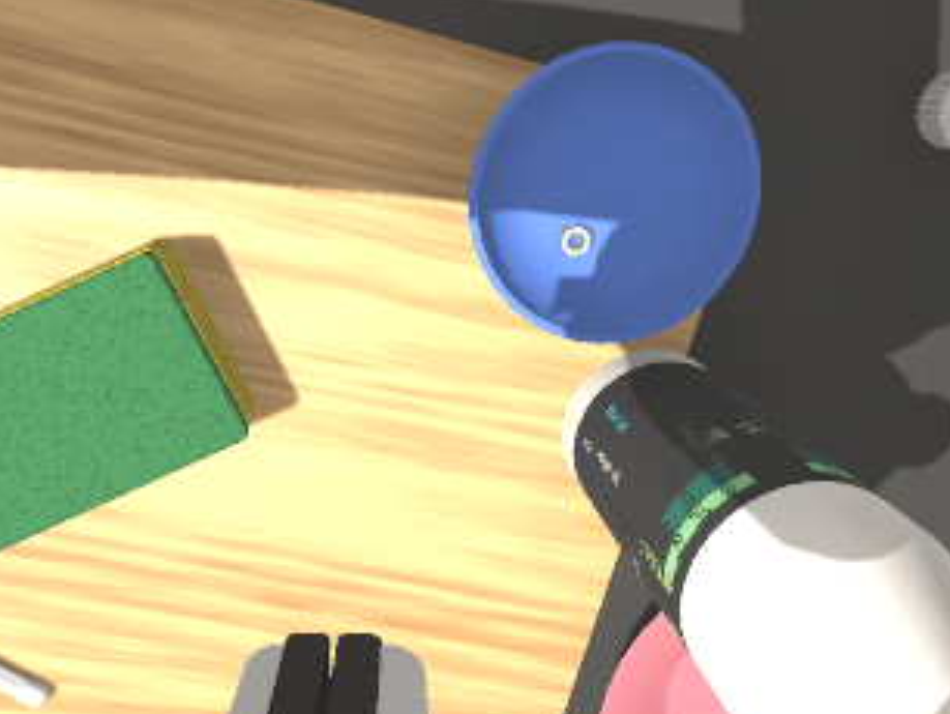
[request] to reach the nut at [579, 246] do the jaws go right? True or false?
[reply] true
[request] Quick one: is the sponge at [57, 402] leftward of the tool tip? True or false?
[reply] true
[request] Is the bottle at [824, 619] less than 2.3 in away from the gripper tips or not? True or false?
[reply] false
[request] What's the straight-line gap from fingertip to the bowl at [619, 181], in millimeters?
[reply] 223
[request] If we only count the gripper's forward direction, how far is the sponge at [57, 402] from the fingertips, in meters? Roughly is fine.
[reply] 0.15
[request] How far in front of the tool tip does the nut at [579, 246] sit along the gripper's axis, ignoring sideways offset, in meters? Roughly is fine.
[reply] 0.19
